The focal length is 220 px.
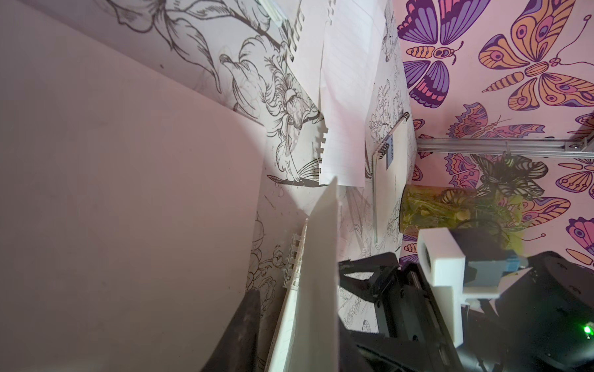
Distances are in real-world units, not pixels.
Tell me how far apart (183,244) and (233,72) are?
0.328 feet

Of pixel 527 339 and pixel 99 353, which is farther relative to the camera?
pixel 527 339

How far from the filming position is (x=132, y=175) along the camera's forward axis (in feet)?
0.318

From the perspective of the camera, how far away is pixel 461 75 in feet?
1.740

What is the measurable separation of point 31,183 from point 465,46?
0.646 metres

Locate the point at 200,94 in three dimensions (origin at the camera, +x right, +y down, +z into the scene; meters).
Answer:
(-0.051, -0.045, 0.114)

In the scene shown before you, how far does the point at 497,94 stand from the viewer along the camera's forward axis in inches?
21.90

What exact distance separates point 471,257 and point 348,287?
13.7cm

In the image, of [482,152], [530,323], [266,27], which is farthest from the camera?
[482,152]

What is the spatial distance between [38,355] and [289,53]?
20.5 cm

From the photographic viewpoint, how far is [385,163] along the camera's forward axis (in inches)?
17.29

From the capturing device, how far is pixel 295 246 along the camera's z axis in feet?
0.704

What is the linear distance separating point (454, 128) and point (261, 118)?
778 mm

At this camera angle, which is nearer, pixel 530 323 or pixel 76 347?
pixel 76 347

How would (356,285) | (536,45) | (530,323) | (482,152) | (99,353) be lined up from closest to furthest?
(99,353)
(530,323)
(356,285)
(536,45)
(482,152)

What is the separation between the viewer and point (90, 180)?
8.5 centimetres

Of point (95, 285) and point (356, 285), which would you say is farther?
point (356, 285)

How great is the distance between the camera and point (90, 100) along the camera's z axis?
8.2cm

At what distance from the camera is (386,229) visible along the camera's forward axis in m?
0.526

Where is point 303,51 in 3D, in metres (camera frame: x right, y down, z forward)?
(0.005, -0.109, 0.189)

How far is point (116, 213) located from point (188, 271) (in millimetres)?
49

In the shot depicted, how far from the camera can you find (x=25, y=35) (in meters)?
0.067

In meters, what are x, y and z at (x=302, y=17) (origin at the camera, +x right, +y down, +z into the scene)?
(0.004, -0.134, 0.184)
